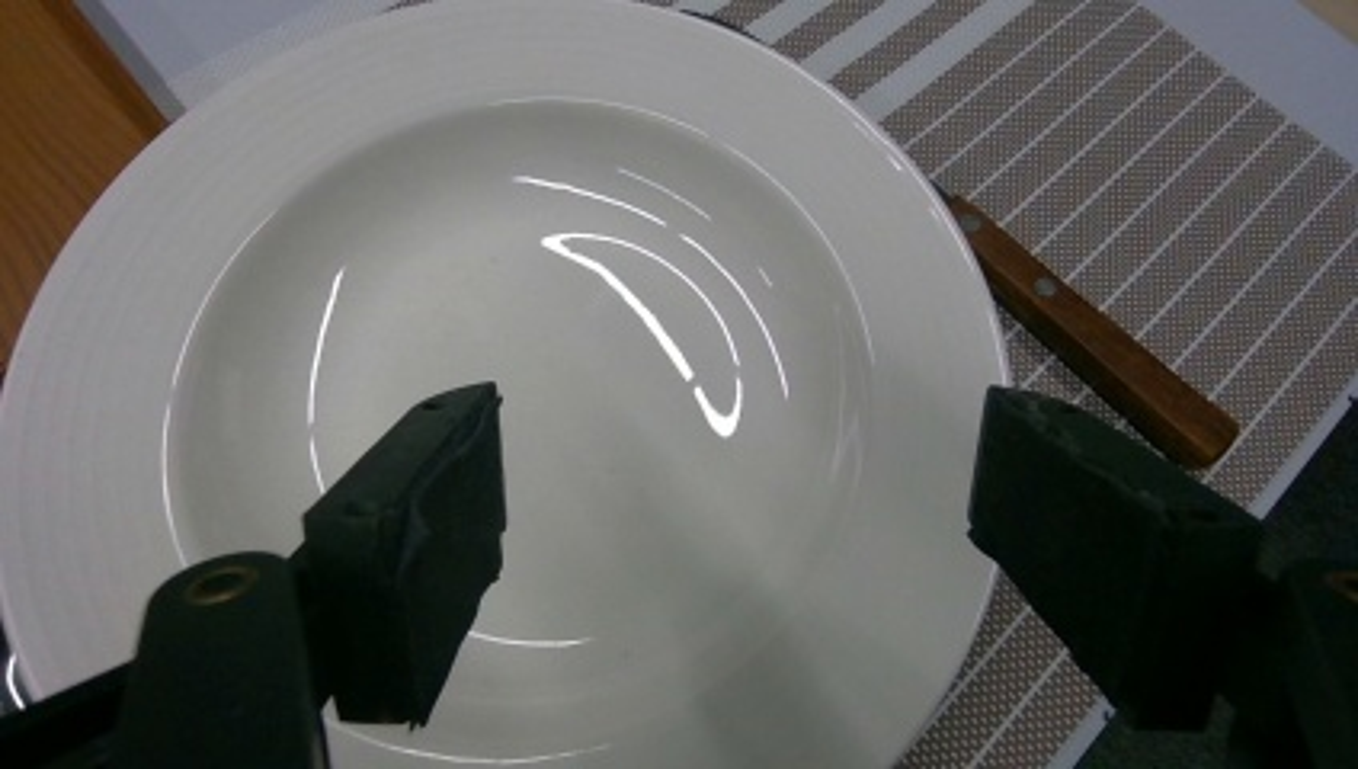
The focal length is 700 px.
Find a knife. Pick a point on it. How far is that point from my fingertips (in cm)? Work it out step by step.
Where the fingertips would meet: at (732, 437), depth ≈ 11.2 cm
Knife: at (1090, 344), depth ≈ 18.8 cm
Forward = object depth − fingertip depth = 18.8 − 11.2 = 7.6 cm
Right of the fingertips ≈ 10.4 cm
Down from the fingertips ≈ -1.9 cm
Straight-line distance = √(forward² + right² + down²) = √(7.6² + 10.4² + (-1.9)²) = 13.0 cm
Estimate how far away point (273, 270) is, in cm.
16.7
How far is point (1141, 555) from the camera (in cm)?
6.8
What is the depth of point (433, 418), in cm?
8.6
